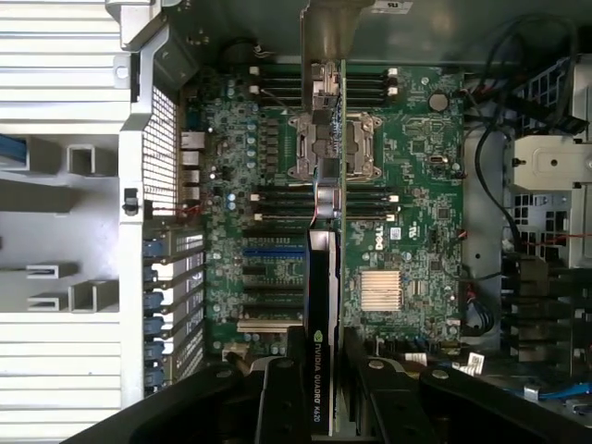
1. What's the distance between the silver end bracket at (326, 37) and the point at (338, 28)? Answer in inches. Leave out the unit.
0.3
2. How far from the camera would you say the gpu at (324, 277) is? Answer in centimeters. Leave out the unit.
14.5
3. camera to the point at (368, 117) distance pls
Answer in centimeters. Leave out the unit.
39.7
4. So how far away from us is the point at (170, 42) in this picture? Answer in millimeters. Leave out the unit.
275
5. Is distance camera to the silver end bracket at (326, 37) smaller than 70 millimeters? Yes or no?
No.
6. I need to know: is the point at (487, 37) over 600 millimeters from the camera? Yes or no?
No.
